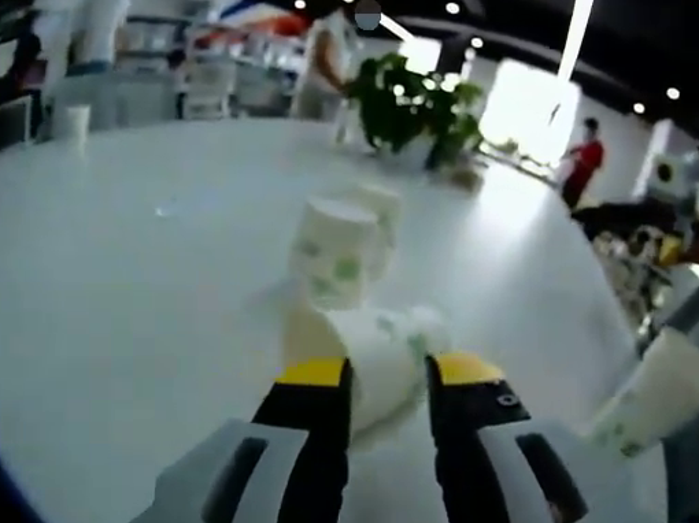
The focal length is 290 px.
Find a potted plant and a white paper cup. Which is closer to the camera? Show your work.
Potted plant: at (405, 107), depth ≈ 64.7 cm
White paper cup: at (335, 248), depth ≈ 19.1 cm
Compare the depths: 19.1 < 64.7
Answer: white paper cup
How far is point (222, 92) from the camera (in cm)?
210.8
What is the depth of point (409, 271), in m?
0.311
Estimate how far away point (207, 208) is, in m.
0.304
